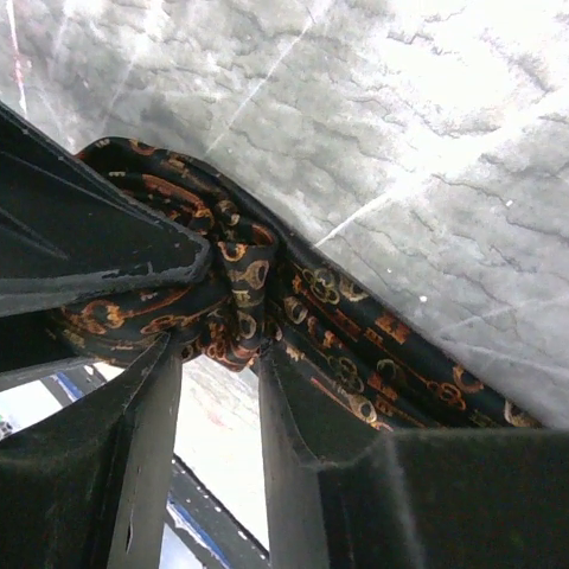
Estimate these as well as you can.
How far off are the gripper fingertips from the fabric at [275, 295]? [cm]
~2.2 cm

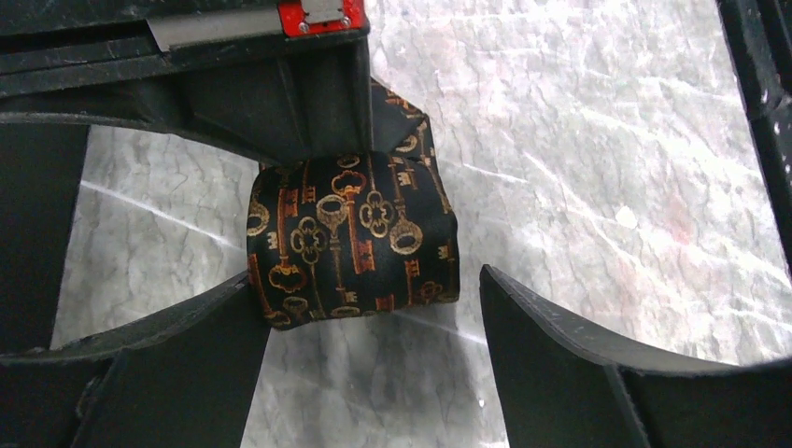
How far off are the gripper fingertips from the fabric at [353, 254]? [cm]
~3.3 cm

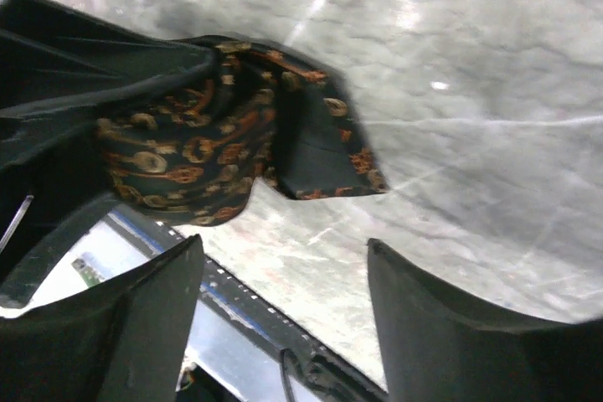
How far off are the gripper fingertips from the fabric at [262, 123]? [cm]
~5.1 cm

